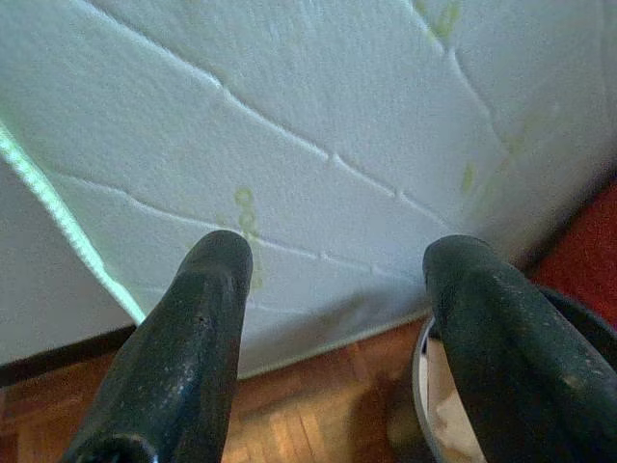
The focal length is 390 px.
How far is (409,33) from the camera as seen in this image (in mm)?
236

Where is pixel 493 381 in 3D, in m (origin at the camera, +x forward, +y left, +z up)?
(0.069, -0.032, -0.026)

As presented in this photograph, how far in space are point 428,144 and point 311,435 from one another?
544 millimetres

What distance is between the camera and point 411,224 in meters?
0.456

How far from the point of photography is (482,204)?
0.486m

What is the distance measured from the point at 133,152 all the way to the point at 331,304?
395 millimetres

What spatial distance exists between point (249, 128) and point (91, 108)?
0.292ft

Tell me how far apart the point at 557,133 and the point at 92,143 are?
1.439ft

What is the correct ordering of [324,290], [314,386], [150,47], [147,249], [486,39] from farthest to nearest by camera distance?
[314,386], [324,290], [147,249], [486,39], [150,47]

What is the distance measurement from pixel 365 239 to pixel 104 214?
0.881ft

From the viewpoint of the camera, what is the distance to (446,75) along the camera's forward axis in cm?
27.8

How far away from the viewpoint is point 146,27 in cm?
18.1

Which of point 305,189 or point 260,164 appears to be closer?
point 260,164

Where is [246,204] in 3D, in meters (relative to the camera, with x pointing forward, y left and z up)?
(0.311, 0.051, 0.023)

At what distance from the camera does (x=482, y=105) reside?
32.3 cm

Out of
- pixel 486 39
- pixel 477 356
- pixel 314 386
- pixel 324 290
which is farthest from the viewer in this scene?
pixel 314 386

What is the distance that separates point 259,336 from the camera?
580 mm

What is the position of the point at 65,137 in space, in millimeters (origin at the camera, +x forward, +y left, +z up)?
(213, 134, 52)

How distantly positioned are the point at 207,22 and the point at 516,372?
0.642ft

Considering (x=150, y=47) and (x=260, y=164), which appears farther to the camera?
(x=260, y=164)

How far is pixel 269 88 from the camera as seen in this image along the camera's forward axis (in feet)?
0.757

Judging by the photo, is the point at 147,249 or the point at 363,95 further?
the point at 147,249

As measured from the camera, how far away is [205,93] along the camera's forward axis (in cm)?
21.9
